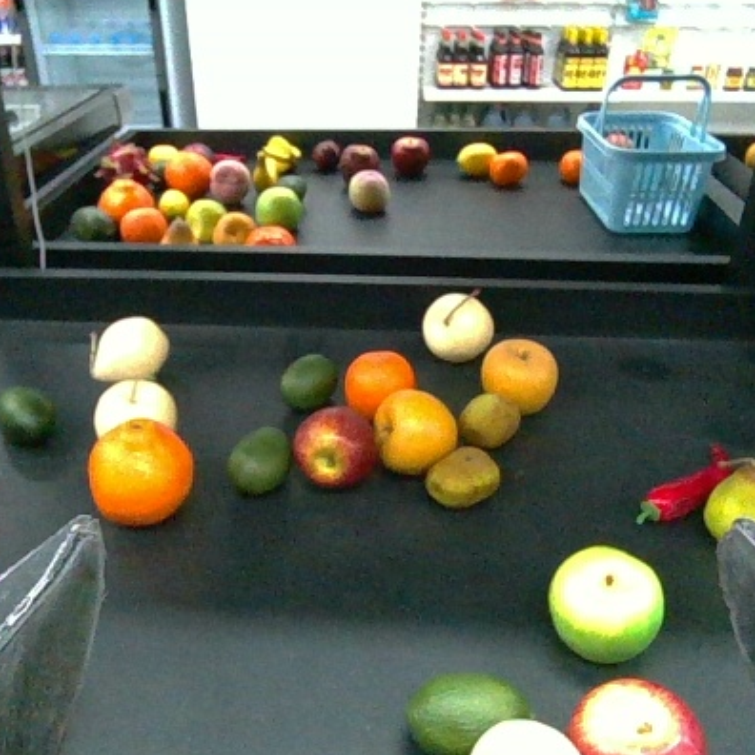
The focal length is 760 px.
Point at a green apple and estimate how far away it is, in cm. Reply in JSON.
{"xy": [603, 597], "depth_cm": 56.4}
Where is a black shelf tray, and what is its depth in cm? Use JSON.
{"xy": [273, 626], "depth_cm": 61.4}
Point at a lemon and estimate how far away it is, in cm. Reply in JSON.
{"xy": [477, 157], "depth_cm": 170.8}
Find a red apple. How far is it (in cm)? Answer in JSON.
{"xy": [637, 734], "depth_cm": 46.3}
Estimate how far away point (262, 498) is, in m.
0.747
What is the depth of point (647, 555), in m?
0.680
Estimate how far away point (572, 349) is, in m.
1.003
